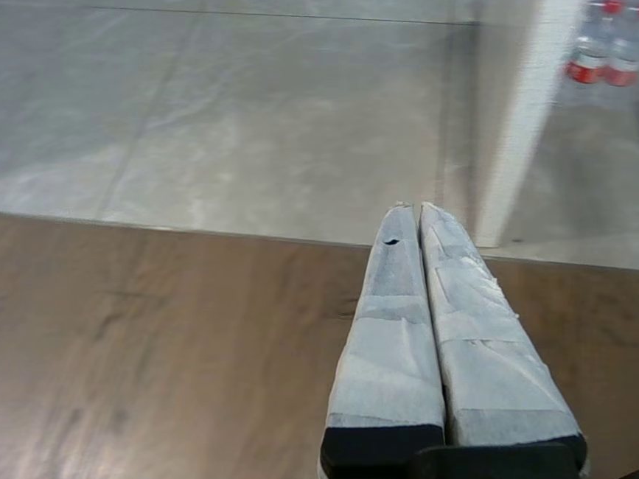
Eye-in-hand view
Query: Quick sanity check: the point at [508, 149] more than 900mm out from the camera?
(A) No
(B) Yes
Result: (A)
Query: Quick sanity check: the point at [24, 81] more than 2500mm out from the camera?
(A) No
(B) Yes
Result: (A)
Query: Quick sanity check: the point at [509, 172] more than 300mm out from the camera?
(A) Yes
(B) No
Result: (A)
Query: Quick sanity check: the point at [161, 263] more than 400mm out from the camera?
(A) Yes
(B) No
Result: (A)
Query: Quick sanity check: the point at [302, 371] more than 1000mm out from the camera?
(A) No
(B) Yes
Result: (A)
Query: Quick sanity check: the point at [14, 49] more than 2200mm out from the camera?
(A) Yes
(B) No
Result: (B)
